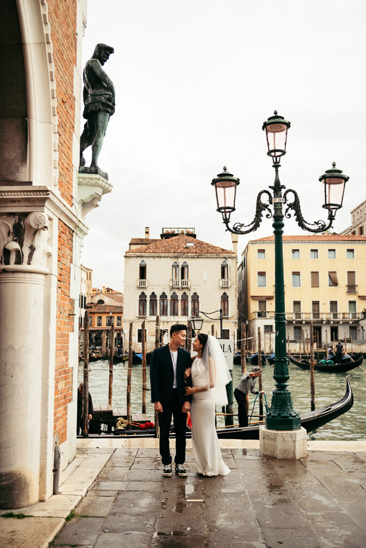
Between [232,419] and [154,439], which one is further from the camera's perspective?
[232,419]

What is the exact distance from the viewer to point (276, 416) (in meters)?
5.30

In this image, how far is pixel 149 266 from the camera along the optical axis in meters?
36.7

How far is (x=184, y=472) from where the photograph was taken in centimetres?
444

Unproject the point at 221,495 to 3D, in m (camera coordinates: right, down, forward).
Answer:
(0.30, 1.77, 3.89)

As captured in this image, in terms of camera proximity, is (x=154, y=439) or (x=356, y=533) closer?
(x=356, y=533)

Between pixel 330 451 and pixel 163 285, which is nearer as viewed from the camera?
pixel 330 451

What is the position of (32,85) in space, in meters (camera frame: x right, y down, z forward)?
(-1.16, -1.45, 3.75)

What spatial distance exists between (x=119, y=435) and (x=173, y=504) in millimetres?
5040

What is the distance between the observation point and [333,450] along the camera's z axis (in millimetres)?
5516

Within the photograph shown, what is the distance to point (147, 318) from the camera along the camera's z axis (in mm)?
36469

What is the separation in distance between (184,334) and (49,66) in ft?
8.23

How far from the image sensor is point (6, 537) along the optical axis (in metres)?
2.98

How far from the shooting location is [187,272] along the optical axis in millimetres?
36812

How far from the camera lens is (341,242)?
127ft

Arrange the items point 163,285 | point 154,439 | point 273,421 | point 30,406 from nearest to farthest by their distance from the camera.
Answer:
1. point 30,406
2. point 273,421
3. point 154,439
4. point 163,285

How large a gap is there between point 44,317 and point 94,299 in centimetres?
5534

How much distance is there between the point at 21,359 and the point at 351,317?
3752cm

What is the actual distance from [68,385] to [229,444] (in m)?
2.31

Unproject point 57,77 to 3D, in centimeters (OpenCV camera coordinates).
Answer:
(-108, -168, 418)

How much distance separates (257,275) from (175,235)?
802cm

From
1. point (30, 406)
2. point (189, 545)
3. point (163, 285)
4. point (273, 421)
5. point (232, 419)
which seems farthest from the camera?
point (163, 285)

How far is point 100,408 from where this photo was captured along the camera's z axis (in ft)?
37.5
